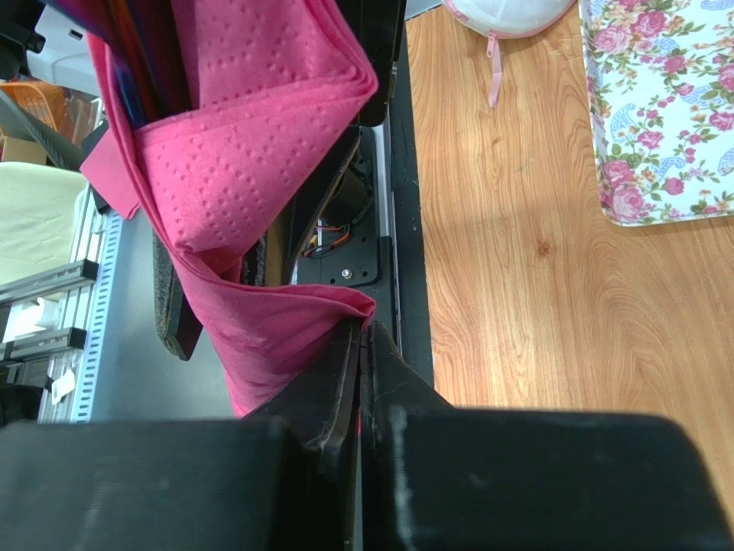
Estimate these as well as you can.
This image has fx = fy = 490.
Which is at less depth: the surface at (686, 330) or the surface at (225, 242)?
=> The surface at (225, 242) is closer.
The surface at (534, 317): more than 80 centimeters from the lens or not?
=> no
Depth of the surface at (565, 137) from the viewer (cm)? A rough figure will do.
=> Close to 48 centimeters.
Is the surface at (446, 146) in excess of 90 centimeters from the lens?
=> no
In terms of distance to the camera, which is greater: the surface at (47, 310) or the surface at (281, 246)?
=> The surface at (47, 310) is further.
